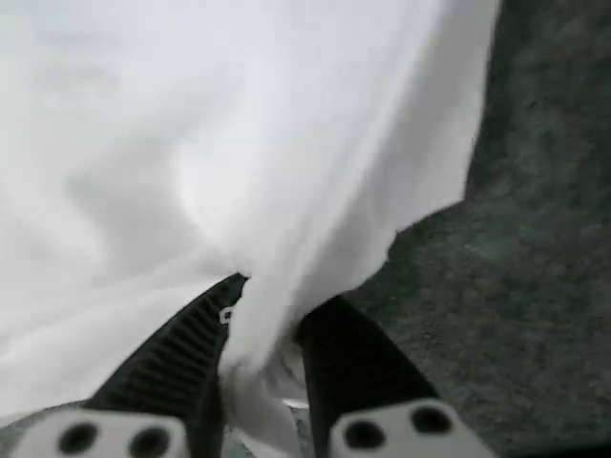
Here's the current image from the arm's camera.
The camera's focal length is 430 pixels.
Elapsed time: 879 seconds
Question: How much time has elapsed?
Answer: The elapsed time is 879 seconds.

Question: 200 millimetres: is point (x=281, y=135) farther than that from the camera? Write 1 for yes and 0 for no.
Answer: 0

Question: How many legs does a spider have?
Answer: A spider has eight legs.

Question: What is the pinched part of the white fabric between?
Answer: The two black gripper fingers.

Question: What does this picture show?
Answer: A close view of a gripper with two black ridged fingers pinching a piece of white fabric above a dark, mottled surface.

